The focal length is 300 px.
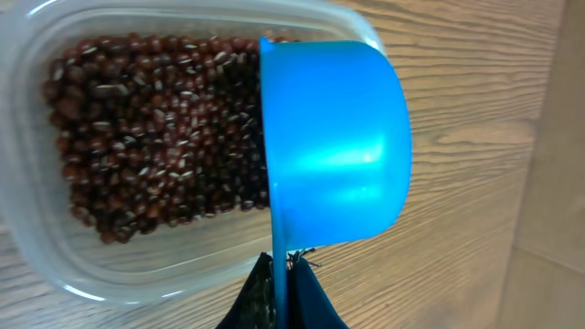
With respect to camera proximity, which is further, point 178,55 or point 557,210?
point 557,210

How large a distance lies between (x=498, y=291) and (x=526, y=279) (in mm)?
50

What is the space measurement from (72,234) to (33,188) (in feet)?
0.102

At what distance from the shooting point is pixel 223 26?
0.566ft

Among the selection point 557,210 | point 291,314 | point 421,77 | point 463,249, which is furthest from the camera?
point 557,210

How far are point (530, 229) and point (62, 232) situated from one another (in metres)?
0.609

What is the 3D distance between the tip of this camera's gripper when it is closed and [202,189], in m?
0.080

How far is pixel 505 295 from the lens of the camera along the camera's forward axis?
0.525m

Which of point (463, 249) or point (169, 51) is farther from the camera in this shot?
point (463, 249)

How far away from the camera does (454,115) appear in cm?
32.4

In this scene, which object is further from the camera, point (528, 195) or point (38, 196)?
point (528, 195)

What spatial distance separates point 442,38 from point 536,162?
31.4 centimetres

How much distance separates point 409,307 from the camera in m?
0.369

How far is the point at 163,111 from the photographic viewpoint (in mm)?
136

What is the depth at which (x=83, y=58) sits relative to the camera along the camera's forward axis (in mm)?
115

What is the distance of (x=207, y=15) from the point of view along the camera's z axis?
16.7cm

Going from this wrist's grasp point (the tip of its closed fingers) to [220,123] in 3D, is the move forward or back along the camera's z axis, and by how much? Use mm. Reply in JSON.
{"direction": "forward", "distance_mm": 58}

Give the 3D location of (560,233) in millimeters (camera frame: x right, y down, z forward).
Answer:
(412, 107, 447)

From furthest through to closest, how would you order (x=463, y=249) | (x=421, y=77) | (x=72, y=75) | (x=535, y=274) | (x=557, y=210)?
(x=535, y=274)
(x=557, y=210)
(x=463, y=249)
(x=421, y=77)
(x=72, y=75)

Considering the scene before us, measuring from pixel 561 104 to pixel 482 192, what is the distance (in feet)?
0.588

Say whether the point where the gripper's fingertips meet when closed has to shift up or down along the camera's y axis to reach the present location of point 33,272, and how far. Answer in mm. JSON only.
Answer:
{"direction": "down", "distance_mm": 23}

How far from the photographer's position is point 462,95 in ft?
1.060

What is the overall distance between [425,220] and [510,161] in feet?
0.638

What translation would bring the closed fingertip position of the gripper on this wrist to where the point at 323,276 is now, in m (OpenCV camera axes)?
(0.031, 0.070, 0.177)

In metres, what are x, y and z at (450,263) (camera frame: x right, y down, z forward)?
(0.218, 0.137, 0.399)

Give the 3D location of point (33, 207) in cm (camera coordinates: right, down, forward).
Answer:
(-12.8, 2.3, 14.7)

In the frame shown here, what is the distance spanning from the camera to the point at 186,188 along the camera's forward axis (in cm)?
15.2
